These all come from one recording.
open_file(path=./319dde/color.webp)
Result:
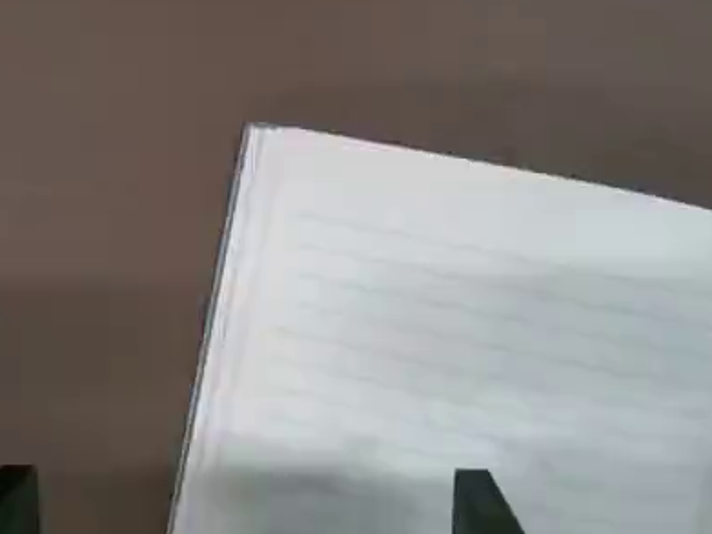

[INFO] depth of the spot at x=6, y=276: 193 millimeters.
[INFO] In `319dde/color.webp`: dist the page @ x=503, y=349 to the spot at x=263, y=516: 83 millimeters.
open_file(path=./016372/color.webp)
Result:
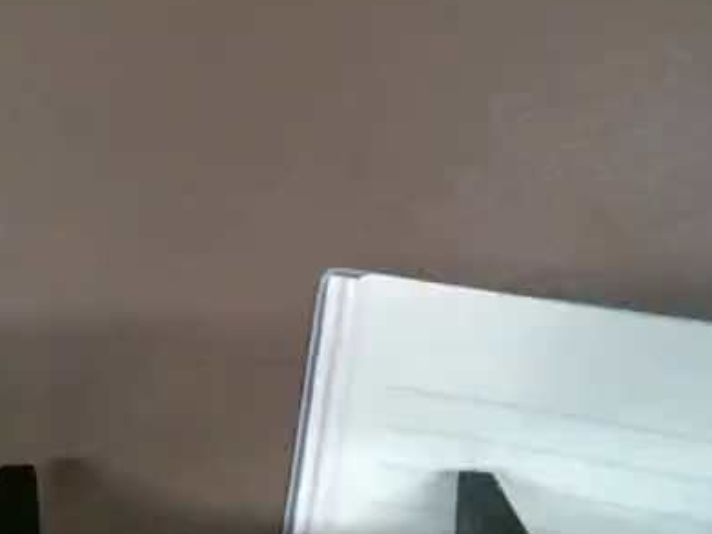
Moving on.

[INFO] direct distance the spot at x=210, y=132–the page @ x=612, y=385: 98 millimeters.
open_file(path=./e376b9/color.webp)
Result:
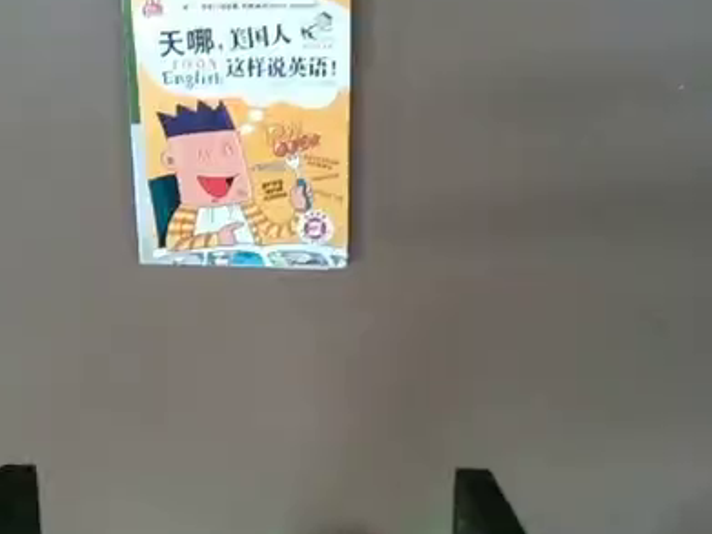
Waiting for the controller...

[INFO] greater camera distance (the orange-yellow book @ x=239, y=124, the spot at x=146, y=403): The spot at x=146, y=403.
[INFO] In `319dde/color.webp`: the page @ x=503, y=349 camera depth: 202 millimeters.
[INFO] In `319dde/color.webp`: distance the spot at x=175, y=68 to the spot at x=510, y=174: 97 millimeters.
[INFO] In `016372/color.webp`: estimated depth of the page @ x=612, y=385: 147 millimeters.
